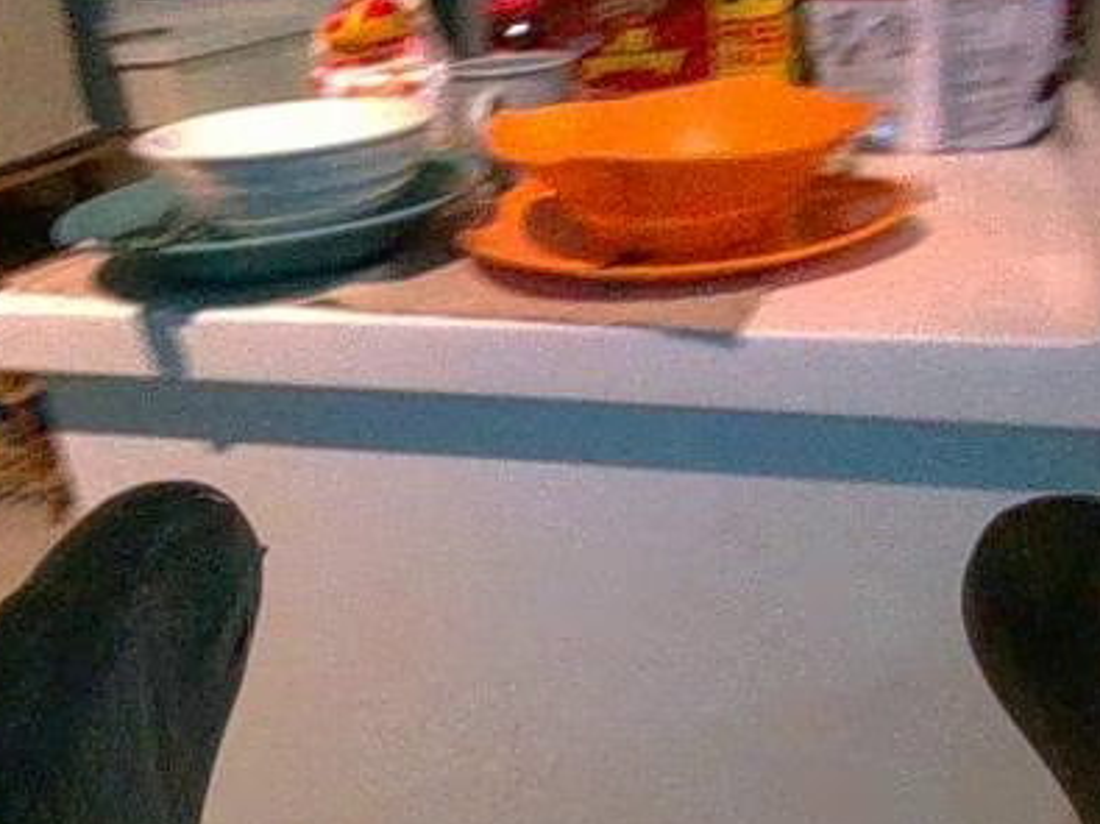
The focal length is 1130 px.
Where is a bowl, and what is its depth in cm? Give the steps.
Position in the image: (279, 165)
Opposite edges: (168, 182), (429, 145)
Apparent size = √((429 − 168)² + (182 − 145)²) = 264 px
Physical size ≈ 13.1 cm
Depth = focal length × physical size ÷ apparent size = 1130 × 13.1 ÷ 264 = 56.1 cm
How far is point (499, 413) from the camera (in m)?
0.507
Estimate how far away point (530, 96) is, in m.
0.677
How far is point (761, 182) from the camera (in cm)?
49.1
